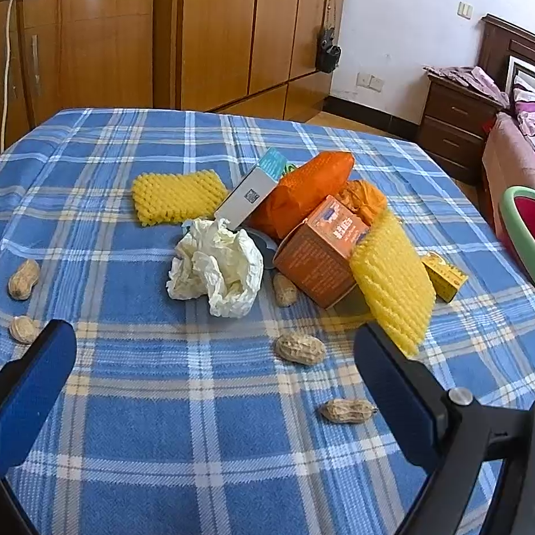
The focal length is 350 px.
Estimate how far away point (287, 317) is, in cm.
21.3
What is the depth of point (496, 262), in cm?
26.3
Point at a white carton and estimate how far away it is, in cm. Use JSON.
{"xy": [248, 196], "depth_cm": 23.4}
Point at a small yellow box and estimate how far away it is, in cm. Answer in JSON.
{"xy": [447, 276], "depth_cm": 22.6}
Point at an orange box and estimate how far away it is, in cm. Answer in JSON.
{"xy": [322, 250], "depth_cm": 20.1}
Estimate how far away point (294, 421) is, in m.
0.16
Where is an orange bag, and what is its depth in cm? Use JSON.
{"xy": [308, 190], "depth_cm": 22.2}
